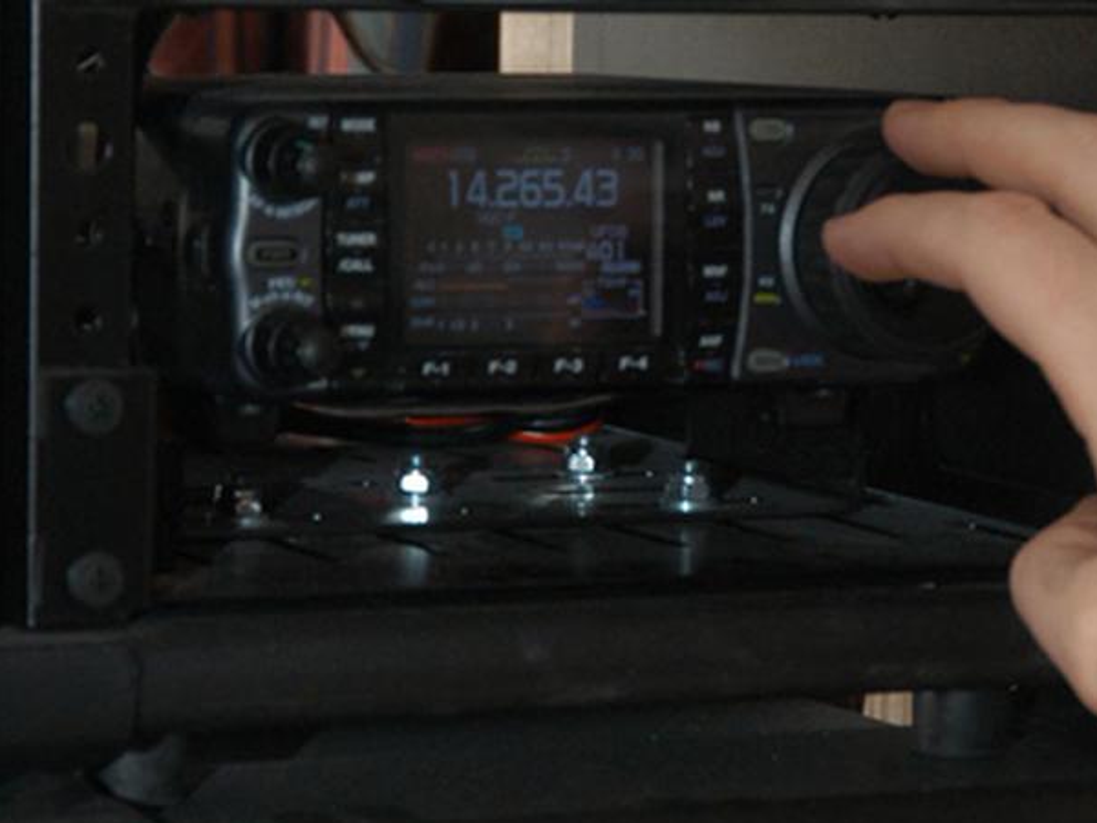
What depth does the camera see point (209, 516) at?
a: 50.0 inches
b: 35.6 inches
b
Quick one: depth of the black rotary dial at (854, 299)?
a: 19.8 inches
b: 34.8 inches
b
Compute the depth of point (801, 494) in camera coordinates.
a: 264.3 inches
b: 138.6 inches
c: 38.1 inches
d: 72.7 inches
c
I'd like the distance from the camera to the lcd display screen at (531, 242).
a: 34.2 inches
b: 22.5 inches
a
How far back from the lens is point (1074, 74)?
a: 38.2 inches
b: 20.5 inches
c: 11.0 inches
a
